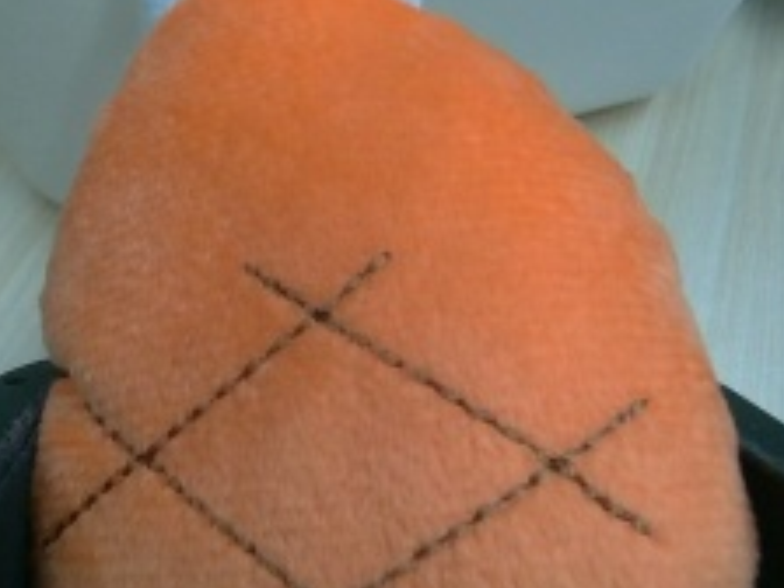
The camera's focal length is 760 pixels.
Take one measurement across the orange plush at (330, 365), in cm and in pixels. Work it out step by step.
Real size ≈ 6.1 cm
Edge pixels: (61, 365), (708, 365)
Size in the image = 708 − 61 = 647 px
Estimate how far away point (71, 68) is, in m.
0.189
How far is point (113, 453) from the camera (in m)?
0.070
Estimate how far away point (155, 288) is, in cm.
7.2
